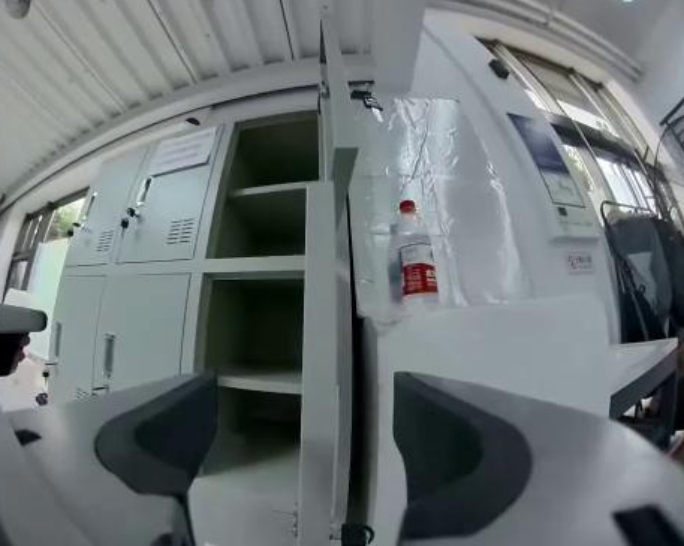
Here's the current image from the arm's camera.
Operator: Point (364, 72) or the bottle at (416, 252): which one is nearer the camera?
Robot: bottle at (416, 252)
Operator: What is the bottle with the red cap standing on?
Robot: A white surface
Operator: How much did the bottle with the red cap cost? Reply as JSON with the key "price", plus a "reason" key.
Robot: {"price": null, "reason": "The photo doesn't show what the bottle cost, so I can't tell."}
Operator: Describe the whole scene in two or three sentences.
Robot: A wide-angle view shows a room with pale metal lockers, some closed and some standing open with empty shelves. To their right, a plastic bottle with a red cap stands on a white surface in front of shiny, crinkled wrapping. Two dark-tipped gripper jaws reach in from the bottom, and there are windows on both sides.
